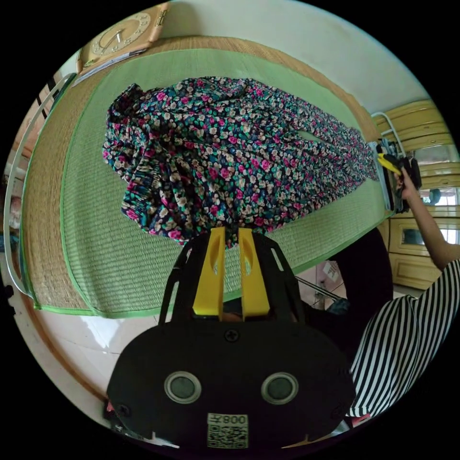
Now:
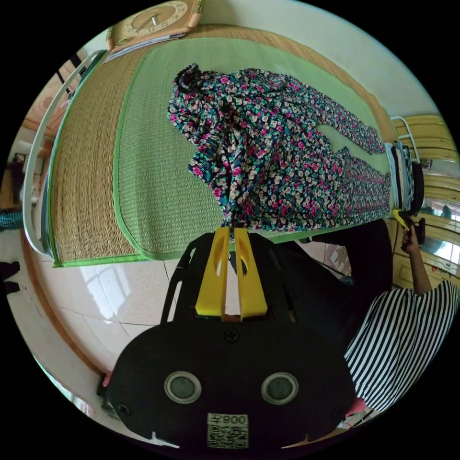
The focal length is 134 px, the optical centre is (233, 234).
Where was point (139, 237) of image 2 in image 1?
[88, 295]
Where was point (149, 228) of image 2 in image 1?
[93, 287]
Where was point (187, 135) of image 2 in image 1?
[120, 172]
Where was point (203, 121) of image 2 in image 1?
[137, 151]
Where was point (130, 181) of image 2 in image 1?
[72, 235]
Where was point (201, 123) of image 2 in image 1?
[134, 154]
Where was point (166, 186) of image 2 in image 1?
[102, 240]
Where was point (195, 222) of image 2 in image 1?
[135, 282]
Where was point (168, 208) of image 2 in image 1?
[107, 265]
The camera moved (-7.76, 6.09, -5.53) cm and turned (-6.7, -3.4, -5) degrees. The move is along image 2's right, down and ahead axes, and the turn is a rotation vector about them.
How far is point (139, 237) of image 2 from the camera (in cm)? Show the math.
Match in image 1: (88, 295)
Lens distortion: too large to triangulate
Depth ≈ 21.2 cm
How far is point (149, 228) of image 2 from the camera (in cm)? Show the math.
Match in image 1: (93, 287)
Lens distortion: too large to triangulate
Depth ≈ 21.6 cm
